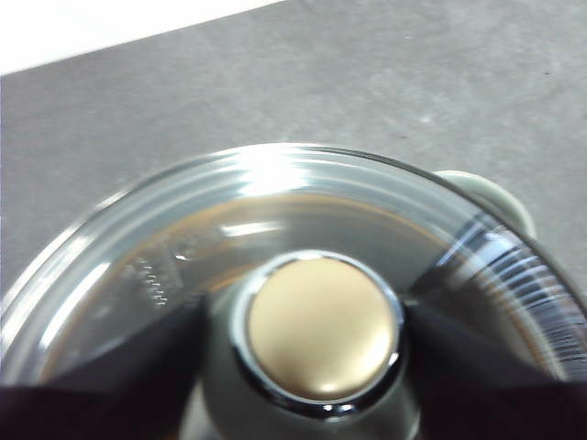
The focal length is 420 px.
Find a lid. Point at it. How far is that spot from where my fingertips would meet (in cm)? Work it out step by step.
Where the fingertips would meet: at (299, 304), depth ≈ 13.3 cm
Lid: at (218, 228), depth ≈ 19.8 cm
Forward = object depth - fingertip depth = 19.8 - 13.3 = 6.5 cm
Right of the fingertips ≈ -3.9 cm
Down from the fingertips ≈ -2.3 cm
Straight-line distance = √(forward² + right² + down²) = √(6.5² + (-3.9)² + (-2.3)²) = 7.9 cm
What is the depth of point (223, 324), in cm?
12.5
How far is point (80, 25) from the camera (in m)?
0.48
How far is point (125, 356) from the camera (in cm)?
9.0
